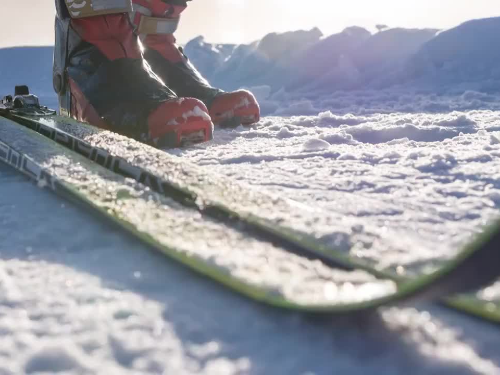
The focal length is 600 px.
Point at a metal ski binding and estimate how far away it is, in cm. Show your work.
Pixel: (25, 103)
Opposite edges: (4, 97), (55, 113)
Apparent size = sqrt((55 - 4)^2 + (113 - 97)^2) = 53 px
Real size ≈ 6.5 cm
Depth = focal length * real size / apparent size = 600 * 6.5 / 53 = 73.6 cm
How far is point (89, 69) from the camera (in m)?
0.71
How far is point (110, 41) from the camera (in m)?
0.72
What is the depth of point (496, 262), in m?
0.27
